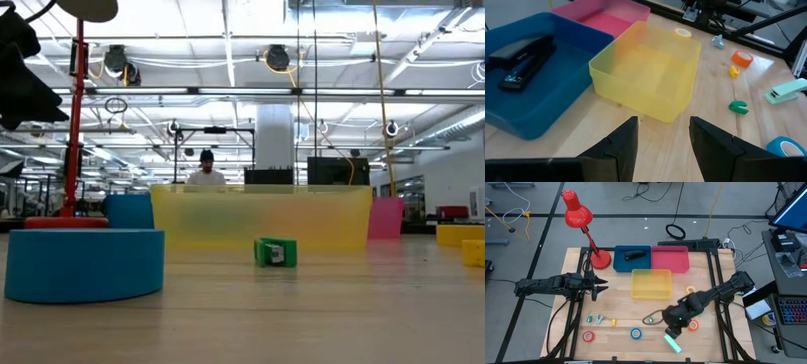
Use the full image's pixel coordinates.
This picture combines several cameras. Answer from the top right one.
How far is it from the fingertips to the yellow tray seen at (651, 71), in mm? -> 307 mm
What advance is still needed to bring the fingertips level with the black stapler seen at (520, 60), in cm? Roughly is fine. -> 18 cm
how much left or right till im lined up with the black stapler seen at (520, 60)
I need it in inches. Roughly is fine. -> 9 in to the left
